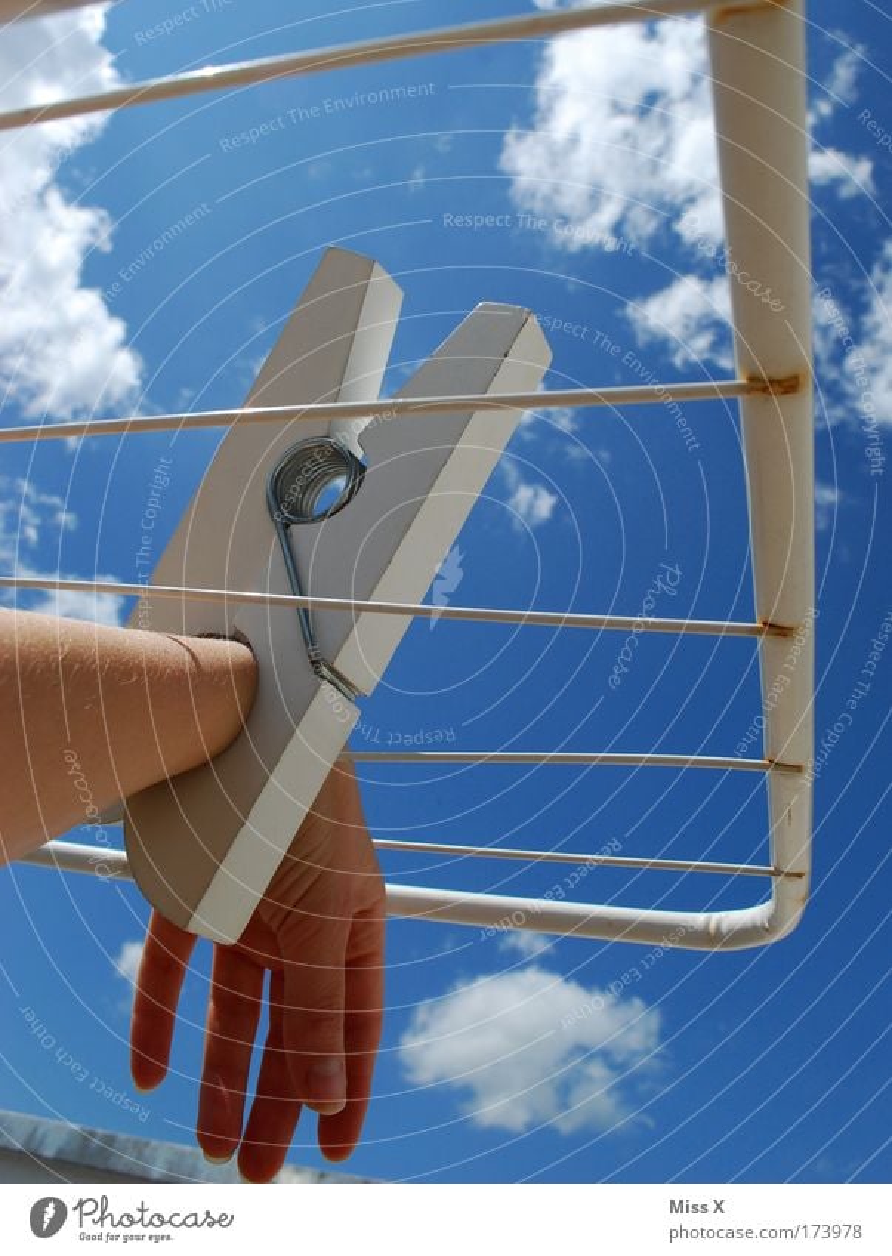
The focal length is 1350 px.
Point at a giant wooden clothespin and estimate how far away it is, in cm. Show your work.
Location: (326, 556)
Opposite edges: (178, 923), (397, 290)
Size in the image = √((397 − 178)² + (923 − 290)²) = 670 px
Real size ≈ 27.0 cm
Depth = focal length × real size ÷ size in the image = 1350 × 27.0 ÷ 670 = 54.4 cm
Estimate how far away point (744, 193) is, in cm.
31.1
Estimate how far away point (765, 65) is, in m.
0.295
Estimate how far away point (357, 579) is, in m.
0.532
